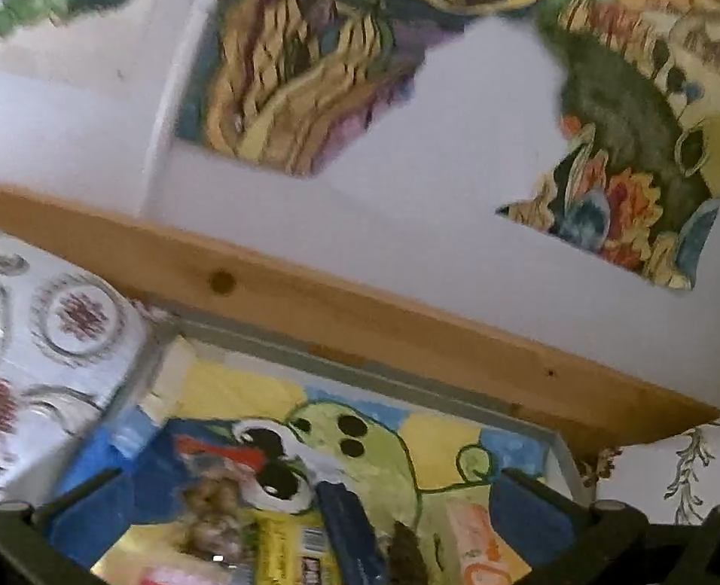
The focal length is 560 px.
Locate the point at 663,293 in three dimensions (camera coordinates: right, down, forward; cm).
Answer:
(31.6, -0.5, 52.1)

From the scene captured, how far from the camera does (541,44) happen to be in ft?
1.475

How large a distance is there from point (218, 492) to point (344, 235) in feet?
0.843

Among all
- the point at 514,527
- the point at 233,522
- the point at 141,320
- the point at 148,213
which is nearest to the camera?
the point at 514,527

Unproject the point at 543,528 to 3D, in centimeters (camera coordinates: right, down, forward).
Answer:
(4.0, 4.9, 10.6)

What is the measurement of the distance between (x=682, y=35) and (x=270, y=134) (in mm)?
420

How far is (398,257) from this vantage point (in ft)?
1.629

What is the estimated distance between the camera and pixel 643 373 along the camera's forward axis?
54.2 cm

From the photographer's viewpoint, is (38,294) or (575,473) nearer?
(38,294)

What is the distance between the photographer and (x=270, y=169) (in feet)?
1.534

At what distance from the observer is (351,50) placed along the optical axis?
444 millimetres

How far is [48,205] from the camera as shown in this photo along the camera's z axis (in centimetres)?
39.2

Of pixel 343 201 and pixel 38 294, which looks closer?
pixel 38 294

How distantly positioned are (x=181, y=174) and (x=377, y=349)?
0.741 feet

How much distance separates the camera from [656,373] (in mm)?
543

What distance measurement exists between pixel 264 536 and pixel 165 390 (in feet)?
0.451

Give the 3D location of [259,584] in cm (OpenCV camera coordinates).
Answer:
(-5.3, 15.8, 27.0)

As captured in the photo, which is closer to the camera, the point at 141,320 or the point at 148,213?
the point at 141,320

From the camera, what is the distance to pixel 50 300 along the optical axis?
32.2 centimetres

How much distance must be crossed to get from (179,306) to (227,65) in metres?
0.209

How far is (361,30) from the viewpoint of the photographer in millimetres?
440

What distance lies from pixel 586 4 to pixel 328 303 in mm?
365

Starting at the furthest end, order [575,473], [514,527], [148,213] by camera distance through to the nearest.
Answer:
[148,213]
[575,473]
[514,527]
